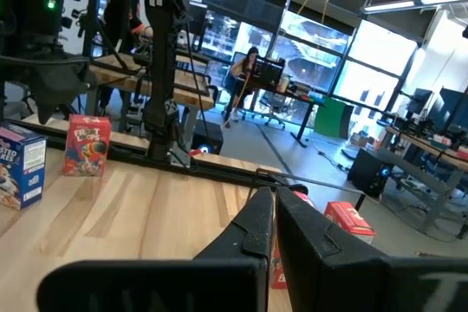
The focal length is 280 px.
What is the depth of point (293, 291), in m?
0.080
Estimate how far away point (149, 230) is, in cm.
50.0
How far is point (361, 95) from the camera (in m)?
4.985
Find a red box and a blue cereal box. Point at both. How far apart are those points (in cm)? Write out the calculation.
Red box: at (89, 133), depth ~ 55.6 cm
Blue cereal box: at (12, 146), depth ~ 40.2 cm
Difference in the image plane ~ 3.8 cm
Depth difference = 55.6 - 40.2 = 15.4 cm
Distance = sqrt(difference in the image plane**2 + depth difference**2) = sqrt(3.8**2 + 15.4**2) = 15.9 cm
